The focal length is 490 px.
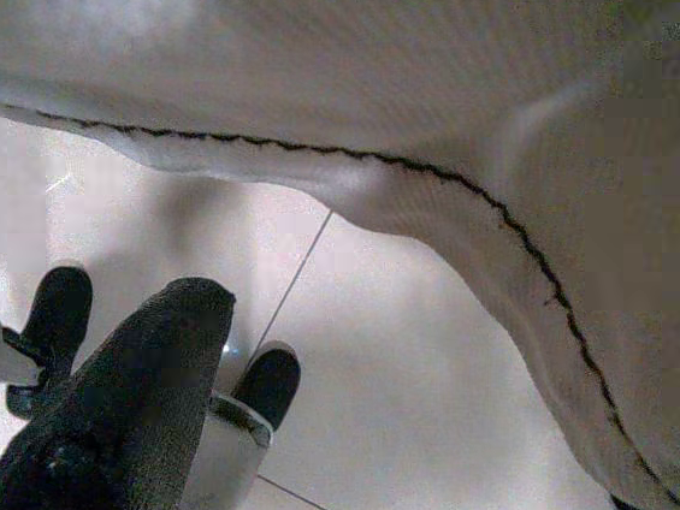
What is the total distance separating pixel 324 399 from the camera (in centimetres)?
61.3

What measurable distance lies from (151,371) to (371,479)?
59.6cm

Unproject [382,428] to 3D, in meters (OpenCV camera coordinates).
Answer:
(0.052, 0.219, 0.610)

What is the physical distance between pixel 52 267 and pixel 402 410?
482 millimetres

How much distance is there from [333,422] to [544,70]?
1.993ft

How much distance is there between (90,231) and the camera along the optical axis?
24.73 inches

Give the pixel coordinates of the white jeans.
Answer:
[474, 107]

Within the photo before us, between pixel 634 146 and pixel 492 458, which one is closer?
pixel 634 146

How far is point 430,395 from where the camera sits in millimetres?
616

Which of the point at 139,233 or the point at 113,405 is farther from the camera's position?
the point at 139,233

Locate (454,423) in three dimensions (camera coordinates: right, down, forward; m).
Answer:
(0.144, 0.215, 0.613)

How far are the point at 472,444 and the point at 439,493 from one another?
0.072 metres

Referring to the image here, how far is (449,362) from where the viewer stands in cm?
62.1

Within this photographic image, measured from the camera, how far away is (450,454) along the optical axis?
1.999 ft

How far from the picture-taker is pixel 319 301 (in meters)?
0.628

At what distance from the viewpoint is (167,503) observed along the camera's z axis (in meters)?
0.072

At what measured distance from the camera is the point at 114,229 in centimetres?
62.9

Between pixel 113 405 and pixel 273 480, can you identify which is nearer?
pixel 113 405
